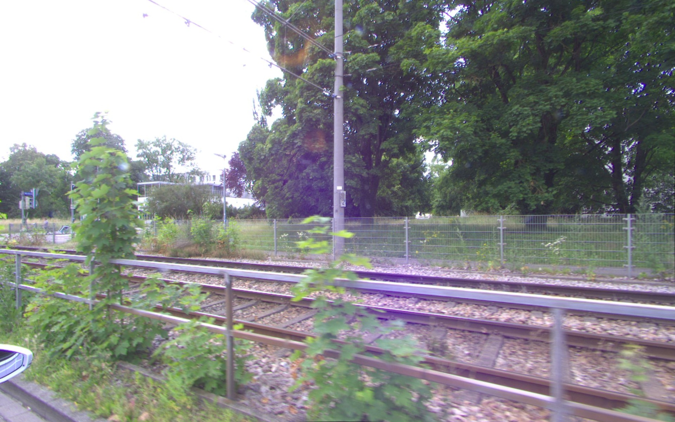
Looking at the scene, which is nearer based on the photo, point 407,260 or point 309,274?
point 309,274

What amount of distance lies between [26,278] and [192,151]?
79.6 metres

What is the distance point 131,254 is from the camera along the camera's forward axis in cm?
344

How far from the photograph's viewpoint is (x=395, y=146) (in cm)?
1504

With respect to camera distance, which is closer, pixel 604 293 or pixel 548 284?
pixel 604 293

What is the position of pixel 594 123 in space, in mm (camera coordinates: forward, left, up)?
(10420, -7747, 2730)

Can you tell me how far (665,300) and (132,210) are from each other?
800 cm

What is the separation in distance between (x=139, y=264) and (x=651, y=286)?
9.04 metres

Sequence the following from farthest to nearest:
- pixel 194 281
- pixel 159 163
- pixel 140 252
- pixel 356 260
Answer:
pixel 159 163 → pixel 356 260 → pixel 194 281 → pixel 140 252

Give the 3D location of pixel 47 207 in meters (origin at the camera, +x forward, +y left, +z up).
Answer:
(73.83, 62.01, 1.99)

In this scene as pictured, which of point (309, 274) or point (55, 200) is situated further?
point (55, 200)

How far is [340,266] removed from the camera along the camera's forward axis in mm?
10654

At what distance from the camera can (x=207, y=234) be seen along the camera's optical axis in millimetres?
14759

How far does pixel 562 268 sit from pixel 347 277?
522cm

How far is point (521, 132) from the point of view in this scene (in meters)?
11.3

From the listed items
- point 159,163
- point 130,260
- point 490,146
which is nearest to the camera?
point 130,260

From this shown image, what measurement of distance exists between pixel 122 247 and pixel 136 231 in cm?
19

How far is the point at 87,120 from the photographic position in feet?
11.7

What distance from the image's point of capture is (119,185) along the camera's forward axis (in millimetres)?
3607

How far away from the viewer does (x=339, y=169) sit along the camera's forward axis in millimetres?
13836

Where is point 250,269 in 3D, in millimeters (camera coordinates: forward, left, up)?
(10394, 2636, -1504)

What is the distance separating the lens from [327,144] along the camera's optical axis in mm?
15036

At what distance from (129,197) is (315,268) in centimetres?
718
